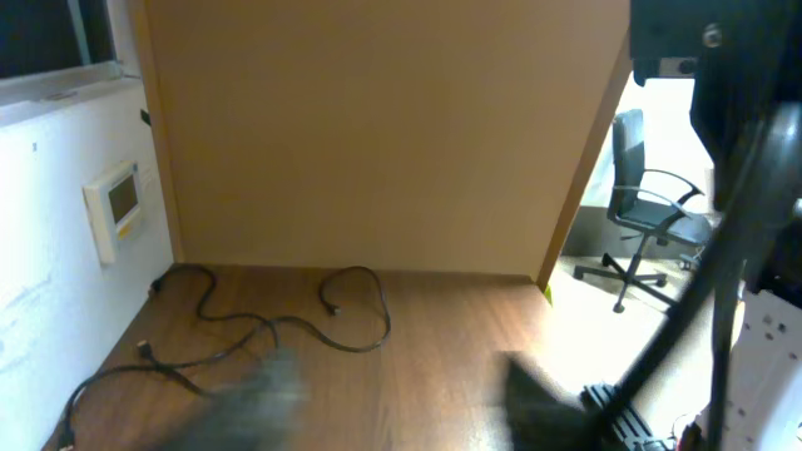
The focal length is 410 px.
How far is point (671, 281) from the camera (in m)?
2.777
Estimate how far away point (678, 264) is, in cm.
297.9
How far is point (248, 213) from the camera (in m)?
0.847
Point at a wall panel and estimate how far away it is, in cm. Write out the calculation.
Position in the image: (375, 125)
Opposite edges: (157, 139), (587, 139)
Apparent size = 587 - 157 = 430 px
Physical size: about 84.1 cm
Depth = focal length * physical size / apparent size = 410 * 84.1 / 430 = 80.2 cm
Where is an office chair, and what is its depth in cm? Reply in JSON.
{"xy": [645, 219], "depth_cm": 237.6}
